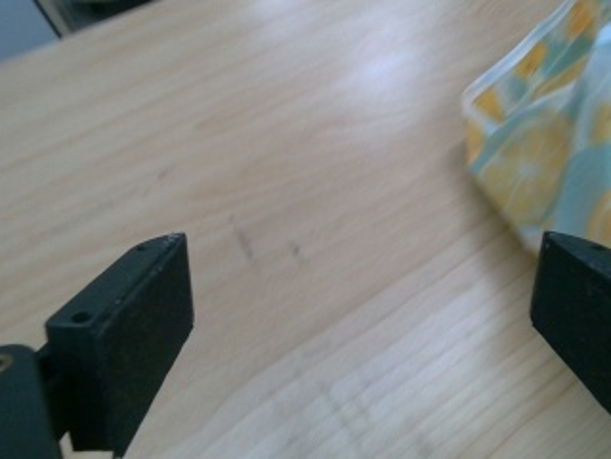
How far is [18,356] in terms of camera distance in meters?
0.064

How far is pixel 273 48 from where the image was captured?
308mm

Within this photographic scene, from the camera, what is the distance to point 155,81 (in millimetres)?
306

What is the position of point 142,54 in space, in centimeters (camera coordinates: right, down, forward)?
(-12.9, -13.8, 33.0)

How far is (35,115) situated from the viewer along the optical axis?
0.304 m

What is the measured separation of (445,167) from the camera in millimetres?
223

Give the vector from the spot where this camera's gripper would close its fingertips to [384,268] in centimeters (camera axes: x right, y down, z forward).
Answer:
(2.5, 1.1, 8.1)

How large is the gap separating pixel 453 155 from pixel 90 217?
208mm

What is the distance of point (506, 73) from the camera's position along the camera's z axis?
21.2 centimetres

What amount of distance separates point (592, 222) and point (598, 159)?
2.5 centimetres

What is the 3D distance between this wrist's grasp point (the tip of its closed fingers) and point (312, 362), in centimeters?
7.9

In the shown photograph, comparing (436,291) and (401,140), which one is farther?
(401,140)

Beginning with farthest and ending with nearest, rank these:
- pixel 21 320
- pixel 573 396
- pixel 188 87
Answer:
pixel 188 87
pixel 21 320
pixel 573 396

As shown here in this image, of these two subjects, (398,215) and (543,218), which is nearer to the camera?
(543,218)

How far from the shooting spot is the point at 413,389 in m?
0.163

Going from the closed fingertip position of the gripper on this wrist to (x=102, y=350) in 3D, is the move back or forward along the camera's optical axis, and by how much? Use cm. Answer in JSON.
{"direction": "back", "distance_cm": 4.9}

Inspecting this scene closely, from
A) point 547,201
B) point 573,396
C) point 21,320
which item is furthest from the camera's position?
point 21,320

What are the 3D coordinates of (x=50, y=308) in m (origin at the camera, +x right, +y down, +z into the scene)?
(-0.127, 0.040, 0.209)

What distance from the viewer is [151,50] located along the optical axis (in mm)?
330

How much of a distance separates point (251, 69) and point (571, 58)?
20.0 cm

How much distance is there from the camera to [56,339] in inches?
2.49

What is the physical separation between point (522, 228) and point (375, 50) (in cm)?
17.2

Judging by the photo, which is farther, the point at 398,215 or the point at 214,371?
the point at 398,215

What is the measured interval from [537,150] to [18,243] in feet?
0.900

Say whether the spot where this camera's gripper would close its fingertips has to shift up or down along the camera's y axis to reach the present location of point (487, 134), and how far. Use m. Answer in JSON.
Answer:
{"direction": "up", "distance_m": 0.055}

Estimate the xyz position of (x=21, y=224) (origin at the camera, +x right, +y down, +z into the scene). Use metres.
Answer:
(-0.165, -0.003, 0.244)

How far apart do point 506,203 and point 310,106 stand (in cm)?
13.7
